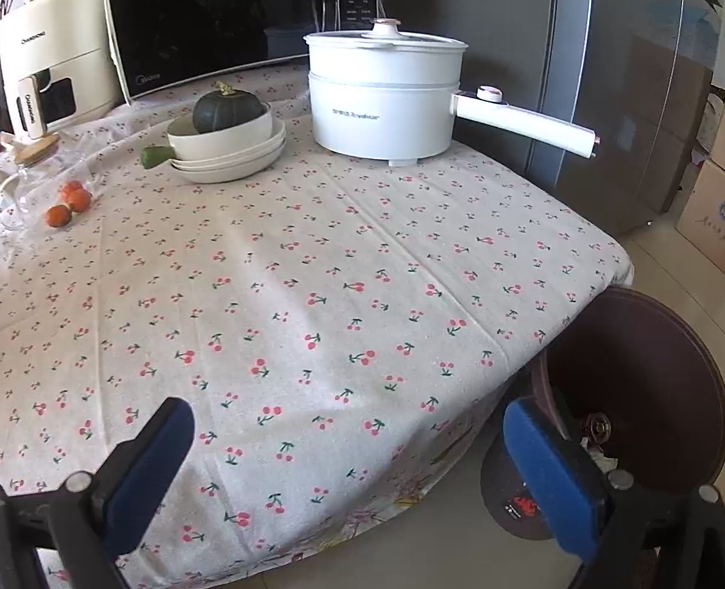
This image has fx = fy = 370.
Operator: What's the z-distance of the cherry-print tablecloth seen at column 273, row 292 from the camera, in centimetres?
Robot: 31.6
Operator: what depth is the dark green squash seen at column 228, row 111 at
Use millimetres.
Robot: 425
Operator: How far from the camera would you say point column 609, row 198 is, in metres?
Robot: 0.673
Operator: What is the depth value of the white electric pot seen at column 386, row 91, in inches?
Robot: 16.4
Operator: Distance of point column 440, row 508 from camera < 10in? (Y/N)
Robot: N
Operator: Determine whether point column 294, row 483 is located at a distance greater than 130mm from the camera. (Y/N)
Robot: Y
